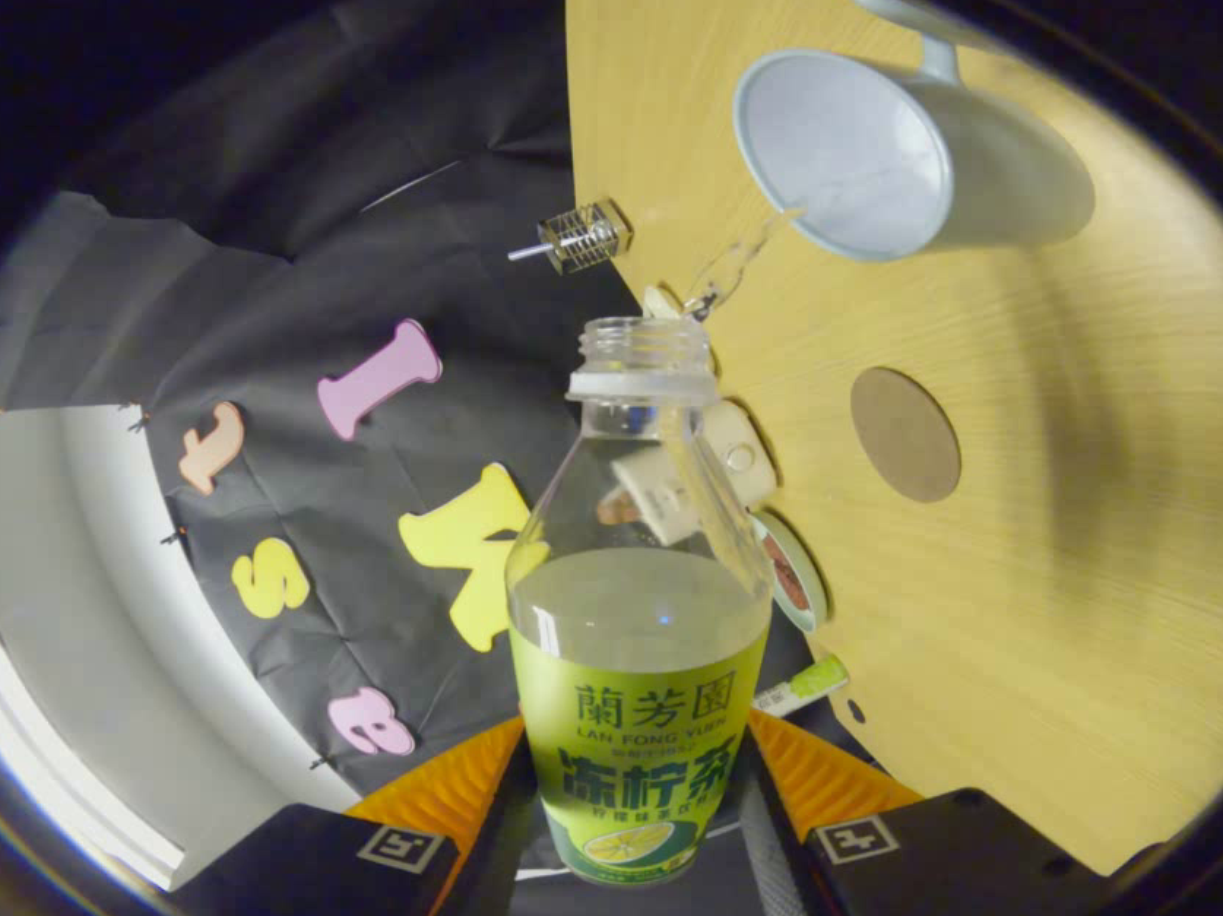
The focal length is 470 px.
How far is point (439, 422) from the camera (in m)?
0.812
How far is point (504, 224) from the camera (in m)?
0.708
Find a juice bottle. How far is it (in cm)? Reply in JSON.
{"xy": [637, 582], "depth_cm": 8.4}
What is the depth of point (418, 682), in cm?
93.2
